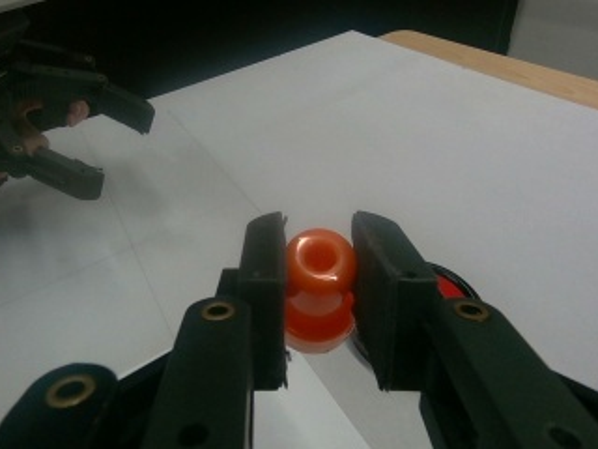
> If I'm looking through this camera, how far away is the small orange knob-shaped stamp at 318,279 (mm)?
Somewhere near 94mm.
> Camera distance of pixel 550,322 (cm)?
21.2cm, roughly.
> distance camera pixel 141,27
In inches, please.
It's 20.9in away.
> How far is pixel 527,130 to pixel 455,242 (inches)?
It's about 6.2in.
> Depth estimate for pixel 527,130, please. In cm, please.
I'd say 34.7cm.
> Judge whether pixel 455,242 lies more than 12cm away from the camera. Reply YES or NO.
YES
